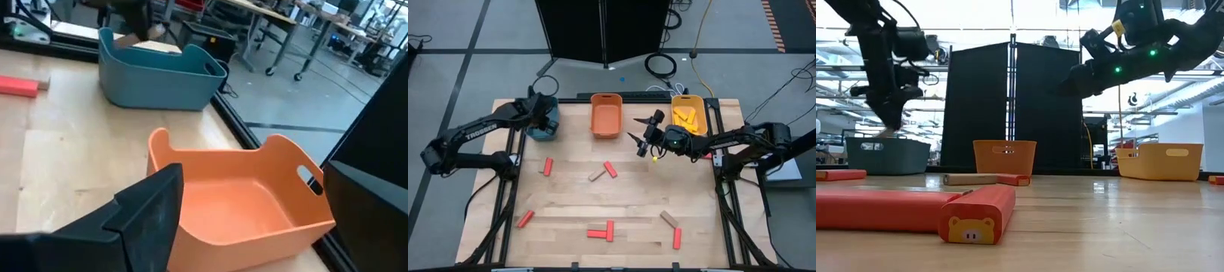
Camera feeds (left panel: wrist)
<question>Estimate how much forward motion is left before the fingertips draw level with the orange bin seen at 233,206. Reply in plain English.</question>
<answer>The along-axis distance from the fingertips to the orange bin seen at 233,206 works out to 0.20 m.</answer>
